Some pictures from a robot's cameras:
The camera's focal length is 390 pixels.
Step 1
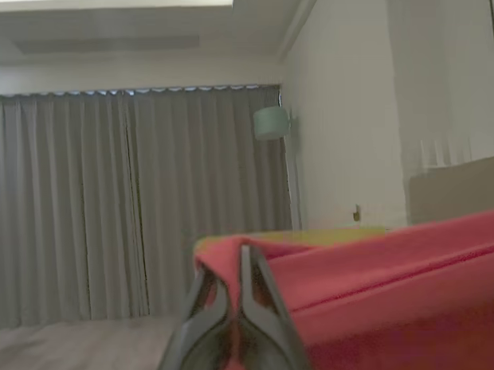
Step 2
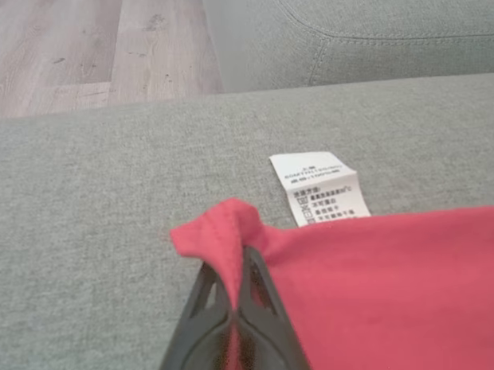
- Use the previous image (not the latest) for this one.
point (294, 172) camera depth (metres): 3.55
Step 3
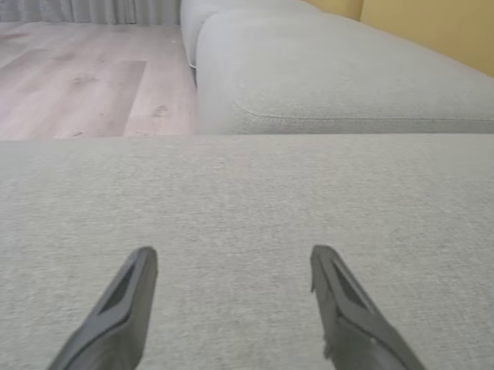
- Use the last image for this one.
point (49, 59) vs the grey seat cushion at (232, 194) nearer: grey seat cushion at (232, 194)
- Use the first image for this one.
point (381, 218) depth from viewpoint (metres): 2.00
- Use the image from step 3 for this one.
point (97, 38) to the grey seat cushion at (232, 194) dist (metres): 2.87
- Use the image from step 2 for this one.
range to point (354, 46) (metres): 0.39
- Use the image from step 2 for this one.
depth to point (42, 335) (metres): 0.11
